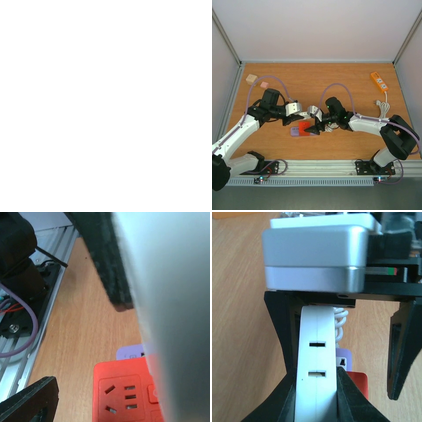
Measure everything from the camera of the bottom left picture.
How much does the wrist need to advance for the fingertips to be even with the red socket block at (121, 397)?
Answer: 0.8 inches.
